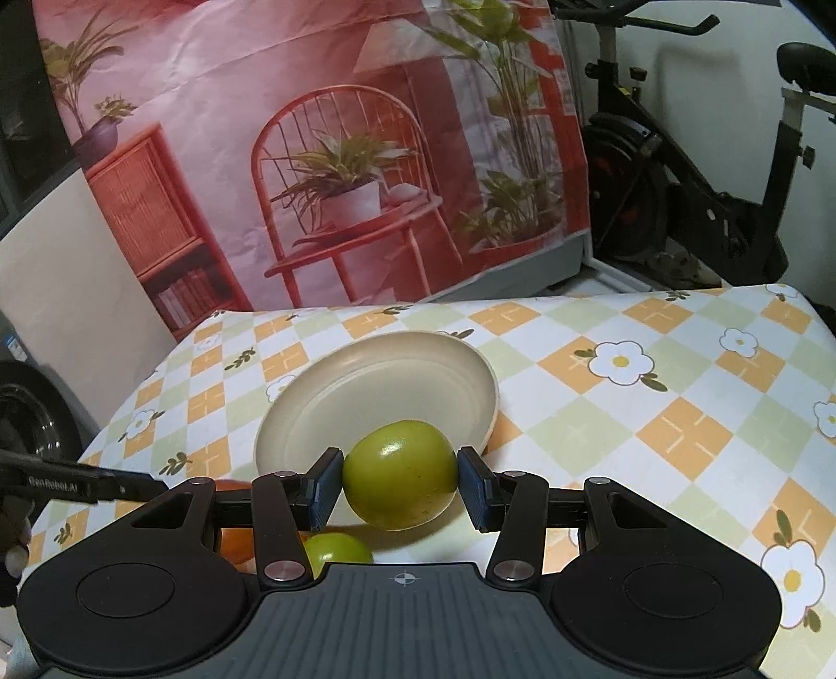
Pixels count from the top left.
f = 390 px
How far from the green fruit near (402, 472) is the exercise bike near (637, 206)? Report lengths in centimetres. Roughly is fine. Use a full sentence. The actual distance between the exercise bike near (637, 206) and the green fruit near (402, 472) is close to 123 cm.
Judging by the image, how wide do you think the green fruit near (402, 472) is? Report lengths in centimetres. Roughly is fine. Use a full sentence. The green fruit near (402, 472) is roughly 4 cm across.
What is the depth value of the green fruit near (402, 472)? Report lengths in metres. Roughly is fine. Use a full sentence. Relative to the camera, the green fruit near (402, 472) sits at a depth of 0.12 m.
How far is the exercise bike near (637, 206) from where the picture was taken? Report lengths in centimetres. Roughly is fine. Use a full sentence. The camera is separated from the exercise bike near (637, 206) by 96 cm.
